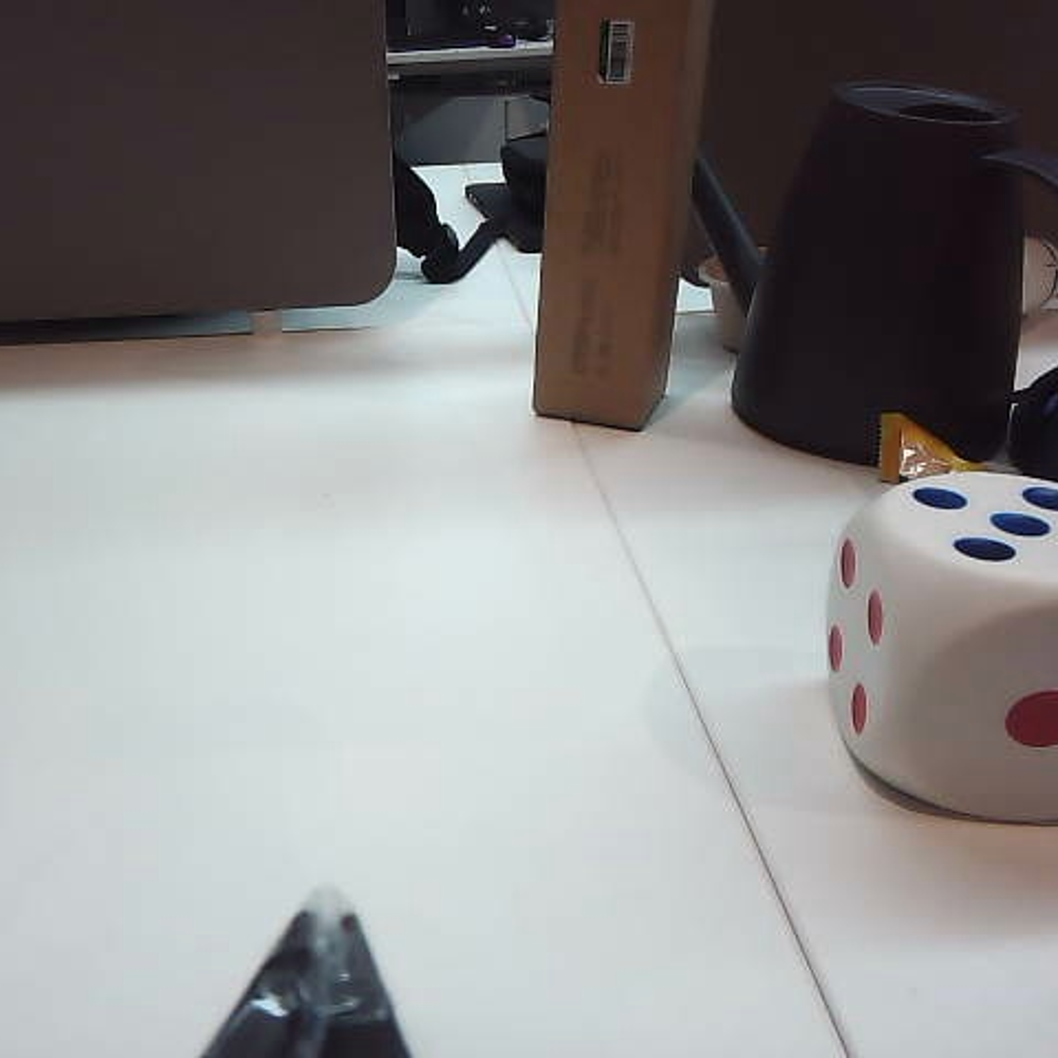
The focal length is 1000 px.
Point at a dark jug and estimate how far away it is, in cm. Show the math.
Pixel: (889, 265)
Endpoints: (902, 84), (902, 411)
Apparent size = 411 − 84 = 327 px
True size ≈ 17.6 cm
Distance = focal length × true size / apparent size = 1000 × 17.6 / 327 = 53.8 cm
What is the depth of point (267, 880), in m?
0.297
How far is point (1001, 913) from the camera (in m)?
0.278
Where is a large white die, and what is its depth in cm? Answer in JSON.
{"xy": [979, 640], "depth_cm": 28.0}
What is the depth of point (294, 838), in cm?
31.1
